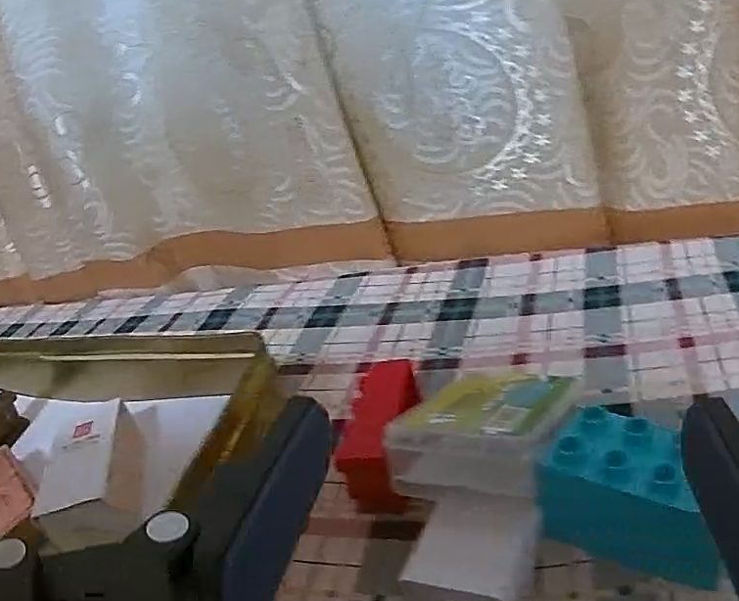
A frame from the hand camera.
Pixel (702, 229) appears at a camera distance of 34.7 centimetres.
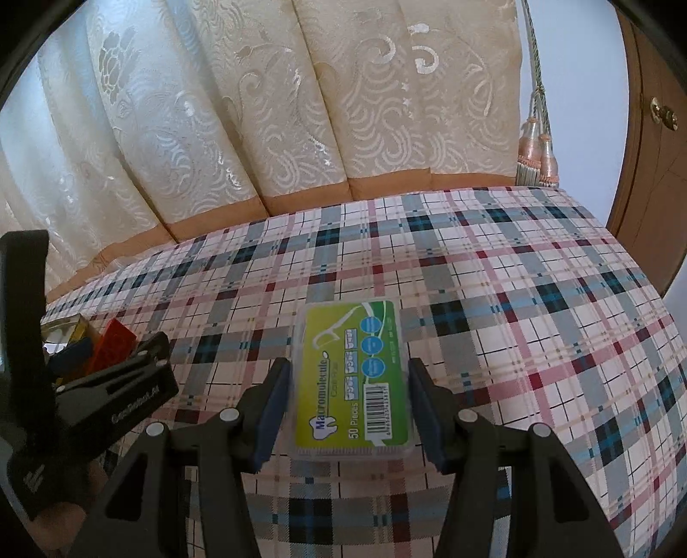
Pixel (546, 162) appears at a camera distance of 24.2 centimetres.
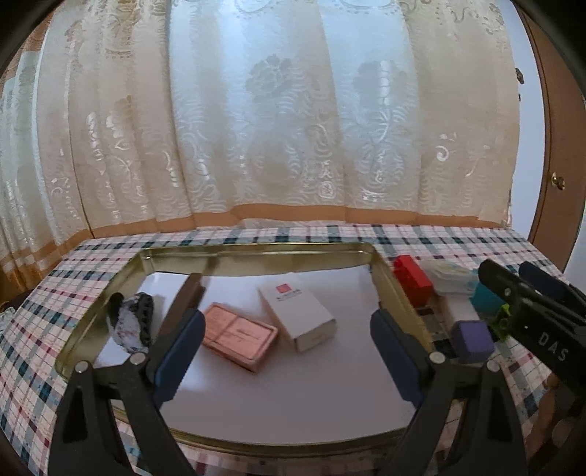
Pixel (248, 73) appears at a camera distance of 28.4 centimetres.
